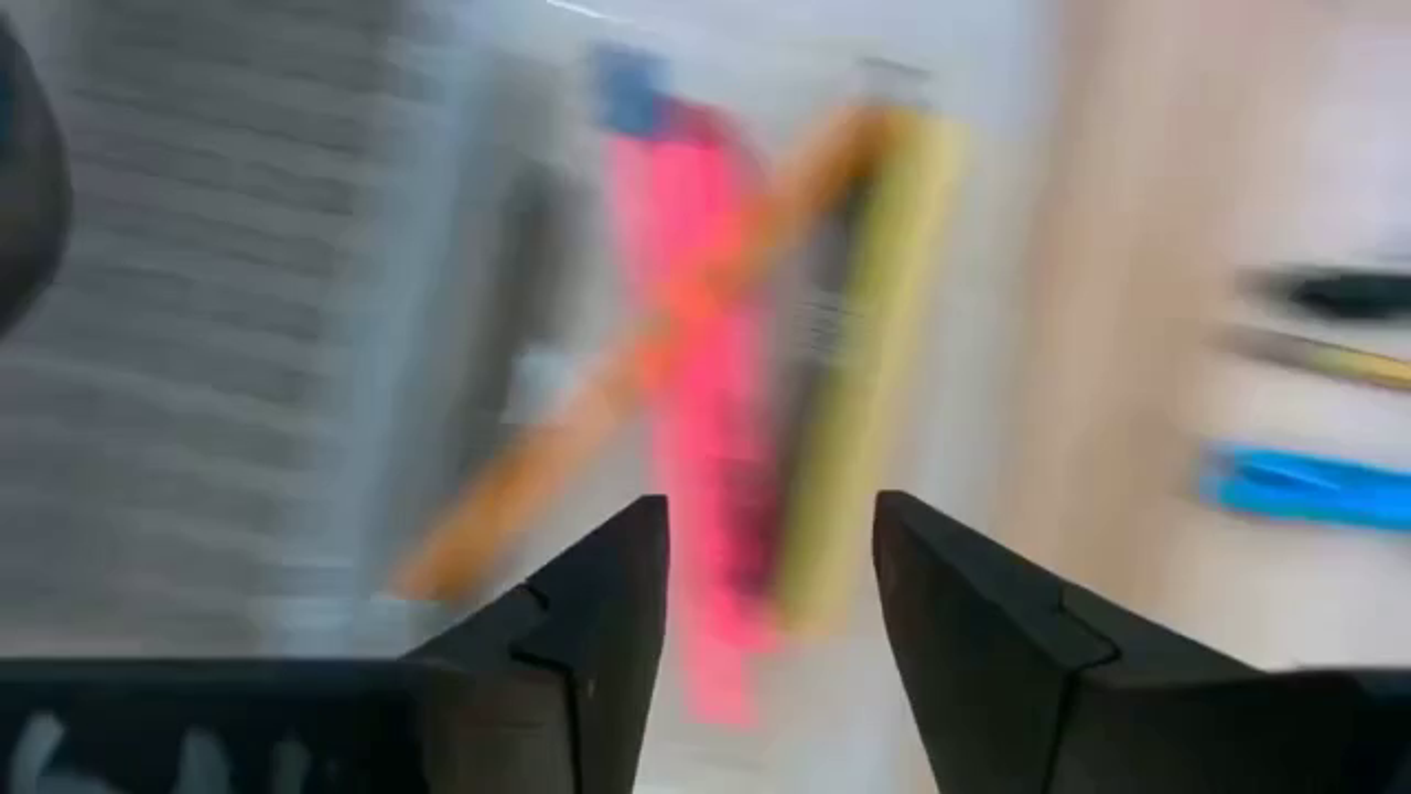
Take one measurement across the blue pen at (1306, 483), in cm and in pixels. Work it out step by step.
Physical size ≈ 1.6 cm
Endpoints: (1303, 519), (1310, 457)
Size in pixels = sqrt((1310 - 1303)^2 + (519 - 457)^2) = 62 px
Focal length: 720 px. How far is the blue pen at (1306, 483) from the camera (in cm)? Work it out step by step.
Depth = focal length * physical size / size in pixels = 720 * 1.6 / 62 = 18.6 cm
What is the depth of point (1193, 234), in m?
0.190
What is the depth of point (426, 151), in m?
0.186
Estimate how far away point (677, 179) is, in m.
0.176
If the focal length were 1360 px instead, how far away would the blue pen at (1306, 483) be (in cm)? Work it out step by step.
Depth = focal length * physical size / size in pixels = 1360 * 1.6 / 62 = 35.1 cm
